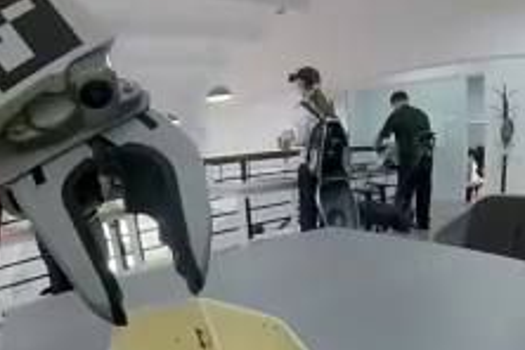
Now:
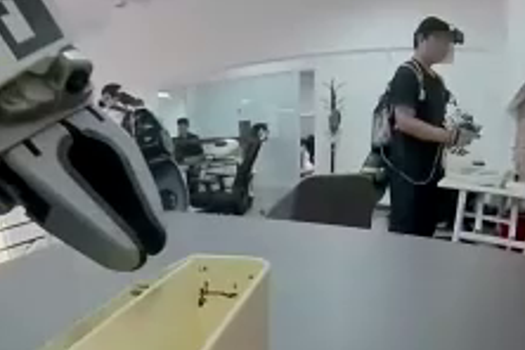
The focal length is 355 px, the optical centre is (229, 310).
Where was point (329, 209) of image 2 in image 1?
[510, 236]
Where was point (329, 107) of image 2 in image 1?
[501, 116]
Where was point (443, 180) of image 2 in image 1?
out of view
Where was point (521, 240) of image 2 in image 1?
out of view
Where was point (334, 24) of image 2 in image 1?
[503, 25]
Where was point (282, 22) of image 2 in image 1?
[447, 24]
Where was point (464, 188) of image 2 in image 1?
out of view
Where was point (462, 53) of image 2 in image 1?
out of view
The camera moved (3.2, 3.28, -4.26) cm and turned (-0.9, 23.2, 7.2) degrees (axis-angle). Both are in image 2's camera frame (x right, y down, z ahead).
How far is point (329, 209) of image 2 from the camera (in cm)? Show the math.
Same point in image 1: (510, 236)
Lens distortion: too large to triangulate
Estimated depth ≈ 126.2 cm
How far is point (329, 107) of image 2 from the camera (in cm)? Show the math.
Same point in image 1: (501, 116)
Lens distortion: too large to triangulate
Estimated depth ≈ 435.8 cm
